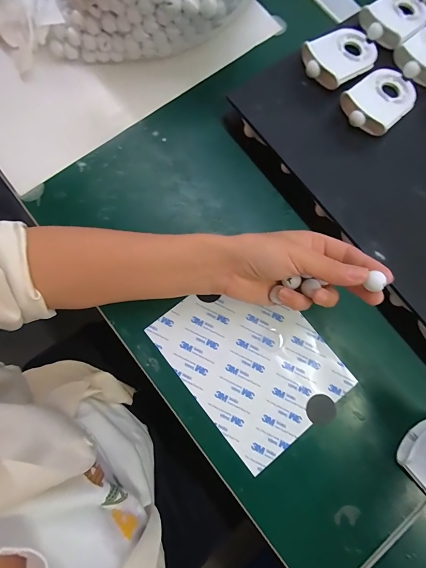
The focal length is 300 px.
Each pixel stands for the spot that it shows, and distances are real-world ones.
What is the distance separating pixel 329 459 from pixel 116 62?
1.626 feet

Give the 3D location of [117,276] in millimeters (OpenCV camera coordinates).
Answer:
(-80, -6, 255)

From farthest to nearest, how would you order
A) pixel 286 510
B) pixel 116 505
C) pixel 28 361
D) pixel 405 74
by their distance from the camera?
pixel 28 361
pixel 405 74
pixel 286 510
pixel 116 505

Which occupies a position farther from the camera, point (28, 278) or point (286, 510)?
point (286, 510)

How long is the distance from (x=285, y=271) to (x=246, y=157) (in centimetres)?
18.4

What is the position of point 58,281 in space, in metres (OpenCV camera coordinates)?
(-0.127, -0.002, 0.251)

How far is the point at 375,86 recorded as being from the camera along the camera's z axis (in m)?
0.330

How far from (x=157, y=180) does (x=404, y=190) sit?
0.854 feet

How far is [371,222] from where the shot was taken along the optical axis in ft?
1.002

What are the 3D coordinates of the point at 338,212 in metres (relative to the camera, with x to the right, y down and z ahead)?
(0.129, -0.074, 0.314)

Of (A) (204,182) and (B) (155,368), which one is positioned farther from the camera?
(A) (204,182)

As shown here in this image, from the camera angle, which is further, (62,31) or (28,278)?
(62,31)

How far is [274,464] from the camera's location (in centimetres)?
28.8

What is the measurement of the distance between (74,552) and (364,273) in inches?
11.04

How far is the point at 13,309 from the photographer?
0.825 feet

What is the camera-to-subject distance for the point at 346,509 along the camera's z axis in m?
0.285

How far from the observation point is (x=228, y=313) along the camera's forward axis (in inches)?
12.40

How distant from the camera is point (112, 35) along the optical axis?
0.334 meters

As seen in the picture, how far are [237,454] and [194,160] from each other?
314 millimetres

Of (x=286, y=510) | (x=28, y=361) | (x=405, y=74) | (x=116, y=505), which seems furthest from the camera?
(x=28, y=361)

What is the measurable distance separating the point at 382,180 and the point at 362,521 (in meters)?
0.331

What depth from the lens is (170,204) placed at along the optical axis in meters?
0.336

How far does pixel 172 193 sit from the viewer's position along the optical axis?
0.340 metres
